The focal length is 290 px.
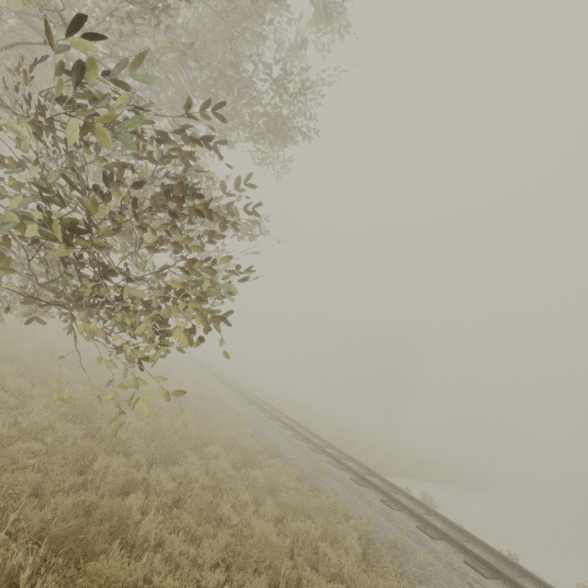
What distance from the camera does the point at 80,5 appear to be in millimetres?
7238

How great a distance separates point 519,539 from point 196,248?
23.2 m

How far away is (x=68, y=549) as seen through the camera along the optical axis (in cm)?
337

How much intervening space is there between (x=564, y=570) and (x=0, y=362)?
80.0 feet

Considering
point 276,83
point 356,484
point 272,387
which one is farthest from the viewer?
point 272,387

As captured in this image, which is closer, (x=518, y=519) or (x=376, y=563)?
(x=376, y=563)

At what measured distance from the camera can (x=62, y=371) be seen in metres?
9.83

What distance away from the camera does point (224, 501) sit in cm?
597

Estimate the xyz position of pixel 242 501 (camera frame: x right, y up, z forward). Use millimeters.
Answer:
(-1062, -4239, 6016)

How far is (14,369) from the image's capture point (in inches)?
330

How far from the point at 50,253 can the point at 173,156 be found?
1654mm

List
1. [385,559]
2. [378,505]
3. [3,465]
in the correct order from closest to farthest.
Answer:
[3,465] → [385,559] → [378,505]

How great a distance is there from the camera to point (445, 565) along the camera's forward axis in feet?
21.5

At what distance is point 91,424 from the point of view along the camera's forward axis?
275 inches

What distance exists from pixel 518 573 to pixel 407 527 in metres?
2.82

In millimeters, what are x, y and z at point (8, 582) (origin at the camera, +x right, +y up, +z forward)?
(-2909, -2947, 2998)

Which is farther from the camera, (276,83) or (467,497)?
(467,497)

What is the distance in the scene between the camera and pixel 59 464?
5.00 metres

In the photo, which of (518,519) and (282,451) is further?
(518,519)

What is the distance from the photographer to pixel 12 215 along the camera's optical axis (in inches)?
118
